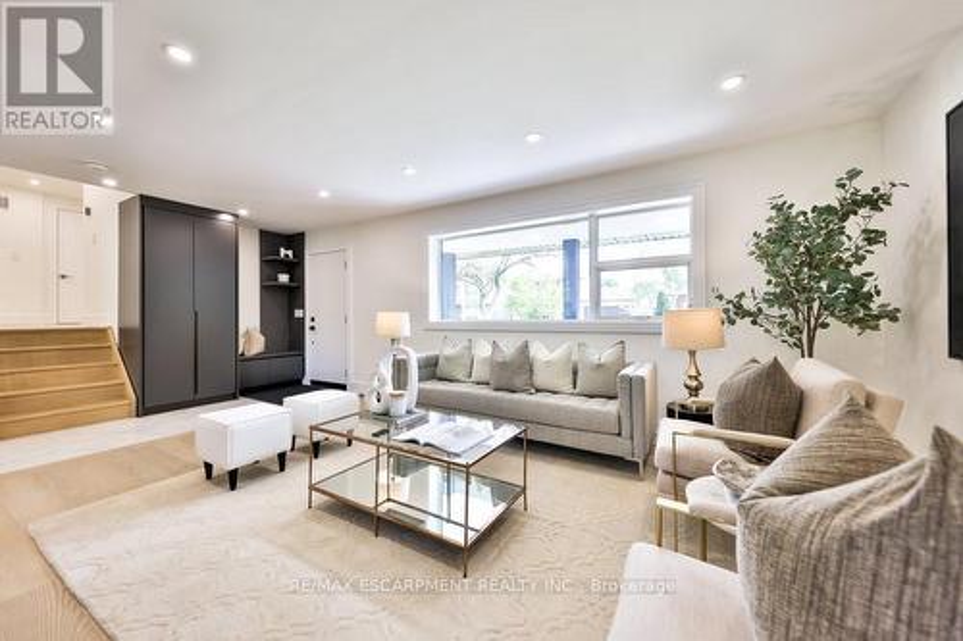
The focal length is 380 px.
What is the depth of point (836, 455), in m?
0.770
